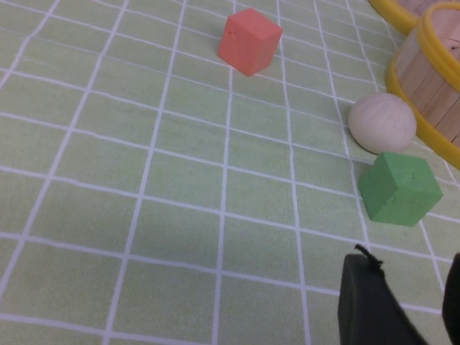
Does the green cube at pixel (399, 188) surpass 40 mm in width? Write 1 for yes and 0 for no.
1
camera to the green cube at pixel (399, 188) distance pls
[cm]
27.3 cm
